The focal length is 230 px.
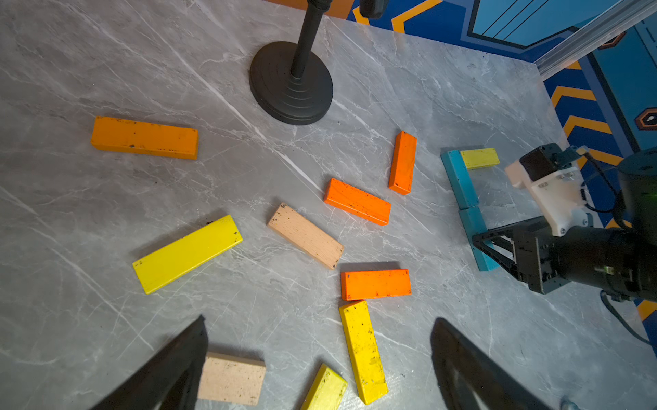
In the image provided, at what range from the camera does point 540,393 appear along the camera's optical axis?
0.33m

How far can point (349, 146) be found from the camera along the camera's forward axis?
0.33 metres

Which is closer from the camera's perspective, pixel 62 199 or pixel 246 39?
pixel 62 199

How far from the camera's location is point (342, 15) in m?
0.40

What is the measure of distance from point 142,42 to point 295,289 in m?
0.32

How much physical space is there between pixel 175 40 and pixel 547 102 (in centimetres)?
78.7

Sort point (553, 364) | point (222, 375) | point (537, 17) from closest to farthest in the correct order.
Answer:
point (222, 375) → point (553, 364) → point (537, 17)

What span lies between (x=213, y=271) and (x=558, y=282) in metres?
0.38

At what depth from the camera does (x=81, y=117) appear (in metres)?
0.23

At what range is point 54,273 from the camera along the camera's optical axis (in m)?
0.19

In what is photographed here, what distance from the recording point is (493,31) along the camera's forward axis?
1.643ft

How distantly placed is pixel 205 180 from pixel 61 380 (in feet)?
0.60

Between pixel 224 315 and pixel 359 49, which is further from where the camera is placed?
pixel 359 49

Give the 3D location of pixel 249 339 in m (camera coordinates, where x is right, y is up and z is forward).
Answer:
(-0.071, -0.128, 0.228)

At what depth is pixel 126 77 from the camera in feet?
0.82

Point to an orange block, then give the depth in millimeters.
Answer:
(144, 137), 229 millimeters

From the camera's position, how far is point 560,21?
51.3 cm

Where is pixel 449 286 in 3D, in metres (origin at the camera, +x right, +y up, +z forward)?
(0.181, -0.114, 0.326)
